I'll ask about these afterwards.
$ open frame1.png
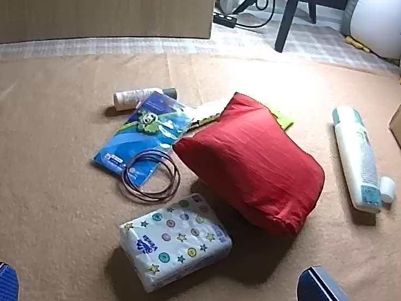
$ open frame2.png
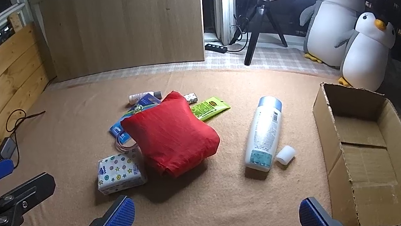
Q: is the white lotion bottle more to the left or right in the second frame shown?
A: right
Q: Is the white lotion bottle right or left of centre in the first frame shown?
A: right
